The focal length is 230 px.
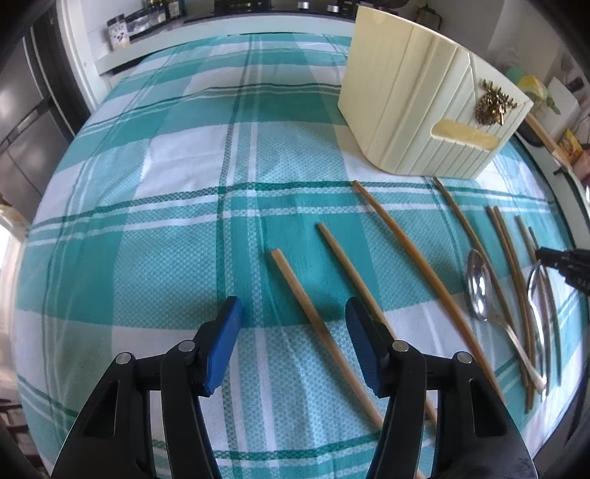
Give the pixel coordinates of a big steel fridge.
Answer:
(22, 110)

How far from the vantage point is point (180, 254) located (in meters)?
0.132

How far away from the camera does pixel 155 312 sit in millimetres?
115

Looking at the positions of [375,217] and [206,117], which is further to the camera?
[206,117]

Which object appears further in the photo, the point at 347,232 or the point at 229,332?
the point at 347,232

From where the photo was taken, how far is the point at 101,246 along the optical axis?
129 mm

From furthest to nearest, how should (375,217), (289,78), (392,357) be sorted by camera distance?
(289,78), (375,217), (392,357)

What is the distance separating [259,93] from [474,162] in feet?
0.790

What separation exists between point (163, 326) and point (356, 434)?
129 millimetres

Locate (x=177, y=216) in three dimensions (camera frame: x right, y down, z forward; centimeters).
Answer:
(-8.0, -1.9, 14.4)

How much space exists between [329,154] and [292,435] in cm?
20.0

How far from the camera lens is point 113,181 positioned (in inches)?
6.11

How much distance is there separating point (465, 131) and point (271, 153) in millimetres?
163

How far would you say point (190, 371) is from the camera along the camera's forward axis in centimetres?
6.6

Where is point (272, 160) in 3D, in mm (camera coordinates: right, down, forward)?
(-16, -65, 170)

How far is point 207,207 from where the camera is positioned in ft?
0.486

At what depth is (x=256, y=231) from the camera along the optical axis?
0.469 ft

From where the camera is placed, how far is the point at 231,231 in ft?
0.464
